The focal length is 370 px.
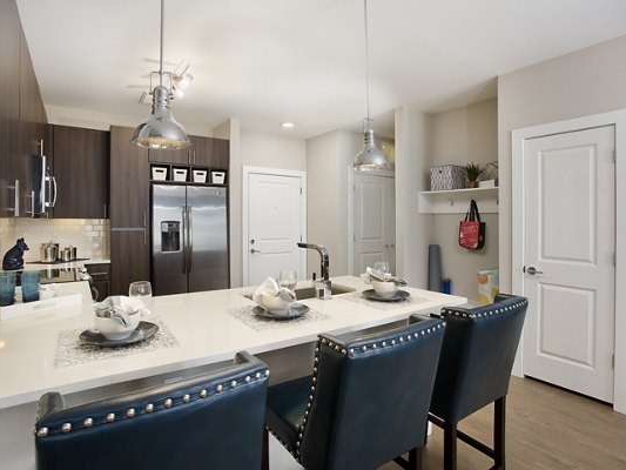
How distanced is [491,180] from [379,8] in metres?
2.14

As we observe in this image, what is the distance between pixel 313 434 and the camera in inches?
45.4

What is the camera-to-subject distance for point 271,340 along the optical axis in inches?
52.8

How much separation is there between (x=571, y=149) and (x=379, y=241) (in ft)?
9.27

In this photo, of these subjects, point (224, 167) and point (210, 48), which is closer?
point (210, 48)

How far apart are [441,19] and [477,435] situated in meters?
2.60

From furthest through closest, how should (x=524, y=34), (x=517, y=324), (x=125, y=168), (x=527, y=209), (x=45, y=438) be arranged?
(x=125, y=168), (x=527, y=209), (x=524, y=34), (x=517, y=324), (x=45, y=438)

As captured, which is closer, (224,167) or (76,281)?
(76,281)

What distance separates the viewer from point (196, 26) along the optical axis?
237cm

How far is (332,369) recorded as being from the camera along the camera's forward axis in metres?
1.06

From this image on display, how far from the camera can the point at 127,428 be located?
0.70 meters

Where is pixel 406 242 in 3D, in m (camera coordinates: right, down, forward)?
(1.03, 0.08, 4.00)

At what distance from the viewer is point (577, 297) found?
8.96 ft

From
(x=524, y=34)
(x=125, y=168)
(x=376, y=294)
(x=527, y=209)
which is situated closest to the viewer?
(x=376, y=294)

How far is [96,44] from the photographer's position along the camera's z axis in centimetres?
260

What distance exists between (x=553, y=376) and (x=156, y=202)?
13.4ft

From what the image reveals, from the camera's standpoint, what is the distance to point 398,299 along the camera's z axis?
6.47ft

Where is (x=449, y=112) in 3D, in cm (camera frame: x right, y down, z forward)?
(155, -139, 416)

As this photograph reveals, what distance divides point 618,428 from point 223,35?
3.63 m

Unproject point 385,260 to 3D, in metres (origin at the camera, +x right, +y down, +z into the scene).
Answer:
(1.07, 0.37, 5.39)

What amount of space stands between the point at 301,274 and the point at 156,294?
2.05 meters

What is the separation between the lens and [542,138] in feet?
9.44
